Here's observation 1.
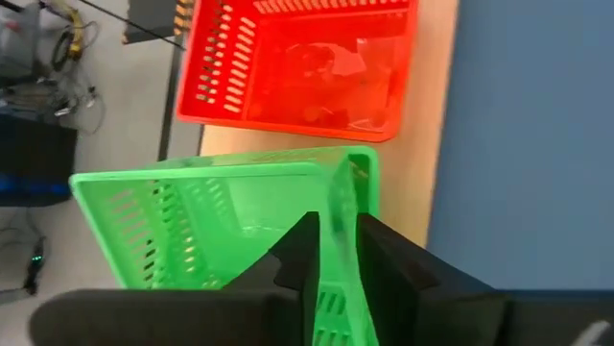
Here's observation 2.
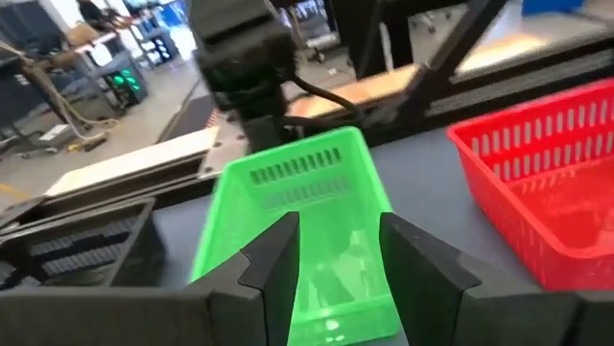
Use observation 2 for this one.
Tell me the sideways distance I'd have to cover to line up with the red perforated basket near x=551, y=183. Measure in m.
To be in line with the red perforated basket near x=551, y=183, the fingertips should slide 0.16 m right.
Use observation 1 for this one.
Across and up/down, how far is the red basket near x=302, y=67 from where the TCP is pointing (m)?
The horizontal and vertical correction to target the red basket near x=302, y=67 is 0.02 m left and 0.05 m up.
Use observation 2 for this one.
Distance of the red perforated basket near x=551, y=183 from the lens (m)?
The image puts the red perforated basket near x=551, y=183 at a depth of 0.22 m.
